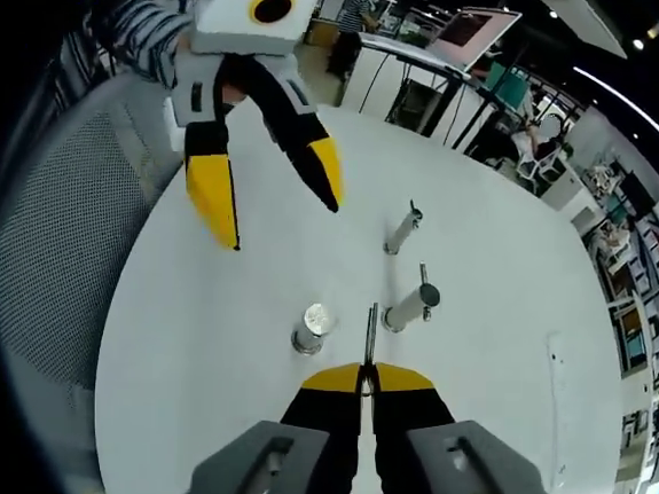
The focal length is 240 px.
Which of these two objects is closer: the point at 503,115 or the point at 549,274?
the point at 549,274

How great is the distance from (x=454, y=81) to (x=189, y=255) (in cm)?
75.9

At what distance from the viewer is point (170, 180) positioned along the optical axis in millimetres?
265

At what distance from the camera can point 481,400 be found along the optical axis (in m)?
0.184

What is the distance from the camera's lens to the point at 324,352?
190 mm

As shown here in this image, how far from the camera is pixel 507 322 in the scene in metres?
0.249

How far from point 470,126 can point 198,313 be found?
1.834m

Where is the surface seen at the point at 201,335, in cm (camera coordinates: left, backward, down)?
(10.9, -17.2, 7.2)

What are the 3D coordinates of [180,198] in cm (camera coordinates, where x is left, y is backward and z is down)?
(17.5, -24.1, -5.7)

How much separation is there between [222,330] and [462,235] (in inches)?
12.93

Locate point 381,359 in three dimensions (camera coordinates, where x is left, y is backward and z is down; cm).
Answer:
(-4.4, -19.6, 10.0)

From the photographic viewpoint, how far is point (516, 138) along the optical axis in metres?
1.551

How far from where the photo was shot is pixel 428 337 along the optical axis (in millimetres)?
217

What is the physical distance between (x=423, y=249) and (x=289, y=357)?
200mm

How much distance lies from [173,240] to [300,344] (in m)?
0.165

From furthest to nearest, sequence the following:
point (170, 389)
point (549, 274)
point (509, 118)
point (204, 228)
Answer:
point (509, 118) > point (549, 274) > point (204, 228) > point (170, 389)

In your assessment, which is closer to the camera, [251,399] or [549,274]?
[251,399]

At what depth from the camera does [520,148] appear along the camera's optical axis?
157.5 centimetres

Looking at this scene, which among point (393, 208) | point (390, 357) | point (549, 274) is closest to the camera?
point (390, 357)

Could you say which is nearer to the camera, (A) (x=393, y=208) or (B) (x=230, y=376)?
(B) (x=230, y=376)

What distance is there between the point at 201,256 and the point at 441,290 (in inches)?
10.24

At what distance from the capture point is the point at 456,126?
1583 mm

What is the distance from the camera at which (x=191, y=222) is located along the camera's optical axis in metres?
0.228
